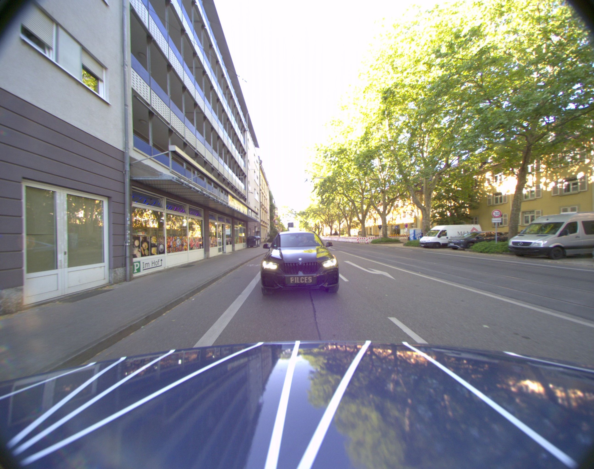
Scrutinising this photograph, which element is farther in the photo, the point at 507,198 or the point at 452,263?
the point at 507,198

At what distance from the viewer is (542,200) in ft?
75.6

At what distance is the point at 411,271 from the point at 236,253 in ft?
44.9

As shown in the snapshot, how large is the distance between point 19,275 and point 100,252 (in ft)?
5.84

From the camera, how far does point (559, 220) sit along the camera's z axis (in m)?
11.9

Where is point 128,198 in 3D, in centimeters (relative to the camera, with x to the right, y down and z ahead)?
(-526, -119, 646)

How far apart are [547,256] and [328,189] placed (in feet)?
94.0

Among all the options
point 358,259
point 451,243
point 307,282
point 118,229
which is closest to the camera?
point 307,282

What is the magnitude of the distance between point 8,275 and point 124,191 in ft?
10.5

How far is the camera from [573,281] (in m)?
6.61

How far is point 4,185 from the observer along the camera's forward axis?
364cm

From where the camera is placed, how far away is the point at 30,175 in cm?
403

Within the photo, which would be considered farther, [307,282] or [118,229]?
[118,229]

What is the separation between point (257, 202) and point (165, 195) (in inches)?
1013

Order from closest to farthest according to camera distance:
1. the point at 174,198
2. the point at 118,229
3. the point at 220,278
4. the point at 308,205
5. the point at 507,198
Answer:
1. the point at 118,229
2. the point at 220,278
3. the point at 174,198
4. the point at 507,198
5. the point at 308,205

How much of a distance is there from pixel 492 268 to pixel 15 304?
47.6 ft

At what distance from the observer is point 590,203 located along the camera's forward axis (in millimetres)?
19312

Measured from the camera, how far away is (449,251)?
60.4ft

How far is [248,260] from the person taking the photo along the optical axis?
1354 cm

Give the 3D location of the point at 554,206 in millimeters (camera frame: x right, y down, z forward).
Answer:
(27002, -3206, 21944)

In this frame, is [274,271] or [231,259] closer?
[274,271]

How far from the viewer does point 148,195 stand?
24.6ft

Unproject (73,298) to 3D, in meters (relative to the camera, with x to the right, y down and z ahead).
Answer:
(-5.25, 1.45, 4.88)
